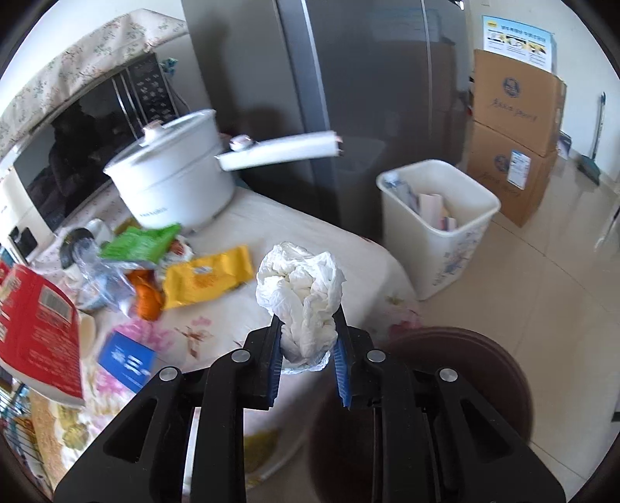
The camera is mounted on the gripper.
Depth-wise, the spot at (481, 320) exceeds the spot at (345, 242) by 6.7 inches.
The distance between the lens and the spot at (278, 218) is 15.0 inches.
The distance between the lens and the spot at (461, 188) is 19.2 inches.
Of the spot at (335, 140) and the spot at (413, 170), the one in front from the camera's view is the spot at (335, 140).
